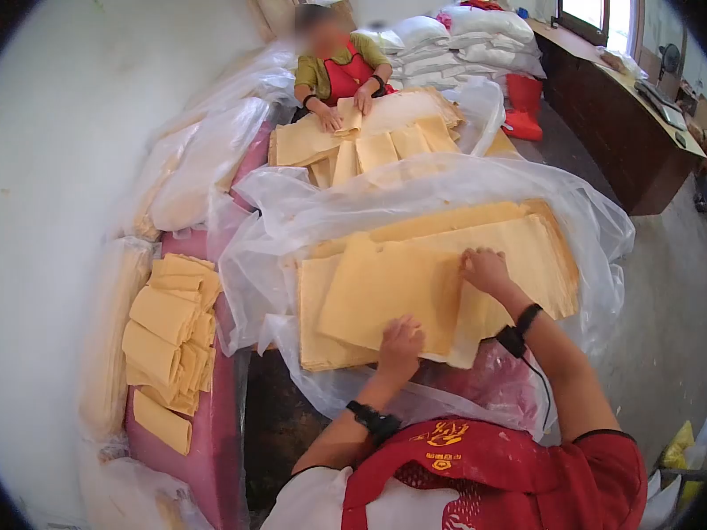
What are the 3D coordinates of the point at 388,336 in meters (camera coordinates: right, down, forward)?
(0.068, 0.139, 0.511)

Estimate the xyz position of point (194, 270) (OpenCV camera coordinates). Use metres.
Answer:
(-0.476, 0.014, 0.711)

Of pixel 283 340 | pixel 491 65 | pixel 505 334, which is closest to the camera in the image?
pixel 505 334

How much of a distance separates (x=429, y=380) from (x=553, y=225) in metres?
0.532

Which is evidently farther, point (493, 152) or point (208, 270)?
point (493, 152)

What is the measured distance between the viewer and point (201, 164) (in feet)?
3.012

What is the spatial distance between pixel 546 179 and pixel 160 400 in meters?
1.248

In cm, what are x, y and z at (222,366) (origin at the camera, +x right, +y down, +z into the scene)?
(-34.9, 27.0, 62.3)

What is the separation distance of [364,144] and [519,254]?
61.0 centimetres

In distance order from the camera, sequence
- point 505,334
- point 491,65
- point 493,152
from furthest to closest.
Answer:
1. point 491,65
2. point 493,152
3. point 505,334

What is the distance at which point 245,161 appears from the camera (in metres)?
0.943

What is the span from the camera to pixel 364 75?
3.532 ft

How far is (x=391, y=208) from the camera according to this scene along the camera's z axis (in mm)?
717

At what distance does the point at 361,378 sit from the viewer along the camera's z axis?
1.888ft

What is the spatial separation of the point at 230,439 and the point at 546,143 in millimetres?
2534

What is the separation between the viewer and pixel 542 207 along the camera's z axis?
62.0cm

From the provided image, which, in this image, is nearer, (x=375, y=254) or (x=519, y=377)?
(x=519, y=377)

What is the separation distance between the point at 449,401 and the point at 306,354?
341 millimetres

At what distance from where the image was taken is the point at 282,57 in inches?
51.52

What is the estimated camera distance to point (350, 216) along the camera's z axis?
723 mm

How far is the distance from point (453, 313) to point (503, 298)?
13.2 cm

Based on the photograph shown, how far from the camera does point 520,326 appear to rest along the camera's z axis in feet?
1.384

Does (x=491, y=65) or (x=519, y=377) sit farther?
(x=491, y=65)
